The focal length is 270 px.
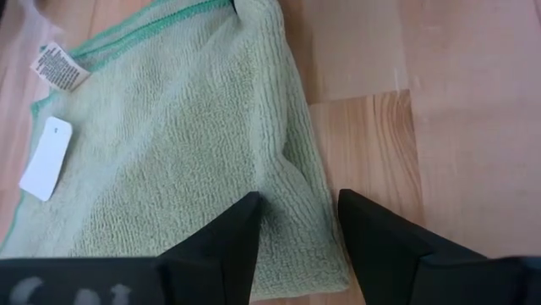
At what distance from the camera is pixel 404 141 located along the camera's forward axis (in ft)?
0.329

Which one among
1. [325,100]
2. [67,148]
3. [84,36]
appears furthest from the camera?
[84,36]

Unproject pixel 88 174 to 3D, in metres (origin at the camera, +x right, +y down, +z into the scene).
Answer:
(-0.110, 0.012, 0.162)

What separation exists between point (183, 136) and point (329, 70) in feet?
0.245

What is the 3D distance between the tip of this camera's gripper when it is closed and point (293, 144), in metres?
0.024

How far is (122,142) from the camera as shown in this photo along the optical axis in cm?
15.3

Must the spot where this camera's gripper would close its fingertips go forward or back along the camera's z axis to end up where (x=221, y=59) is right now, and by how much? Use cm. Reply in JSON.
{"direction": "forward", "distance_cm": 2.4}

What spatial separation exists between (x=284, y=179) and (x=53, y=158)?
0.163m

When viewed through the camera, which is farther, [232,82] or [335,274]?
[232,82]

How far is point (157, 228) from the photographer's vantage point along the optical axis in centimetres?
12.9

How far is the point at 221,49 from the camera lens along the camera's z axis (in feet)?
0.447

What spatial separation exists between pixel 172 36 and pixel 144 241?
0.114m

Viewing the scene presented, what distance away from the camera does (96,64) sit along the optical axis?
0.186 meters

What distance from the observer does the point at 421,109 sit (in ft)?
0.328

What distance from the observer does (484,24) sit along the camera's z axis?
3.82 inches

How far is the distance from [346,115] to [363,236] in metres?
0.050

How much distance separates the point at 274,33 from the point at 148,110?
81 millimetres

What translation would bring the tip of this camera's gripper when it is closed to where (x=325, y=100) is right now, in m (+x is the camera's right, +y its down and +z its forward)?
(0.012, -0.042, 0.007)

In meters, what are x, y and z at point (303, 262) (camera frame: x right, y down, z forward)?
(0.011, 0.040, 0.102)

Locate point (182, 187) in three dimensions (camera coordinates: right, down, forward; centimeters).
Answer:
(-4.3, 1.5, 12.8)

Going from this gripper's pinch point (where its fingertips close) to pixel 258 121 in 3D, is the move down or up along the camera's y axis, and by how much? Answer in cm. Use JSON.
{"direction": "up", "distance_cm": 3.3}

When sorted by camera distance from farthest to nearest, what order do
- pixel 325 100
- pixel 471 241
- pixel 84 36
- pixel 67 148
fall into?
pixel 84 36
pixel 67 148
pixel 325 100
pixel 471 241

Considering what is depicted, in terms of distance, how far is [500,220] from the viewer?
84 mm

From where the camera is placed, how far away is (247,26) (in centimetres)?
13.2

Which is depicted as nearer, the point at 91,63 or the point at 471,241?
the point at 471,241

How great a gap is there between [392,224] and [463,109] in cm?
5.3

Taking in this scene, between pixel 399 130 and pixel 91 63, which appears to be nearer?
pixel 399 130
